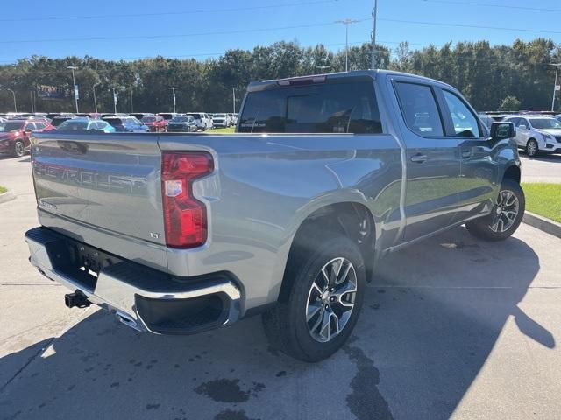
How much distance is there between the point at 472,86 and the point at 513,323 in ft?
262

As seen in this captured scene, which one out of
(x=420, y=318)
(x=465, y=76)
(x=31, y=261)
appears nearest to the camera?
(x=31, y=261)

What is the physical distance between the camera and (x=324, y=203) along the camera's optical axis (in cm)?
276

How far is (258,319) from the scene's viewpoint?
3742mm

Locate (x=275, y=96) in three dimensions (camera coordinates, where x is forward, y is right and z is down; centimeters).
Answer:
(427, -5, -113)

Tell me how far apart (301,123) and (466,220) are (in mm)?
2235

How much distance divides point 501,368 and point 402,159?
1.69 m

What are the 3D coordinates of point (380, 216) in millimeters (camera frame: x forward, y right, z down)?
(3344, 782, 51)

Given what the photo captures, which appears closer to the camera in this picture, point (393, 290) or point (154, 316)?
point (154, 316)

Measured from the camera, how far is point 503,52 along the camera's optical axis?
73.9 metres

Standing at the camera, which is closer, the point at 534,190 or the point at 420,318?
the point at 420,318

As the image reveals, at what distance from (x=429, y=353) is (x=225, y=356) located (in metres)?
1.51

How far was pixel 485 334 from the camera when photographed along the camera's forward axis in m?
3.45

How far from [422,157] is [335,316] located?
63.2 inches

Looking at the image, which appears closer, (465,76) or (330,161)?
(330,161)

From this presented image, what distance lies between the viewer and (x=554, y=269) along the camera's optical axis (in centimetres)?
487

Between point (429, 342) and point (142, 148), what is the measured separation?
2.56m

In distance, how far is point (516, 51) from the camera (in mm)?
72375

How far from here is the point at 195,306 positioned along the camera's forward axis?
225 cm

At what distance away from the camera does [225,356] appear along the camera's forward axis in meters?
3.15

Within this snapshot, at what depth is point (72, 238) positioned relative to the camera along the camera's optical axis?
2932mm

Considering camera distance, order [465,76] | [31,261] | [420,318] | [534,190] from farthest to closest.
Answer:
1. [465,76]
2. [534,190]
3. [420,318]
4. [31,261]

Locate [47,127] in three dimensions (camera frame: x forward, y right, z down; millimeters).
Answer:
(21312, -11553, -4112)
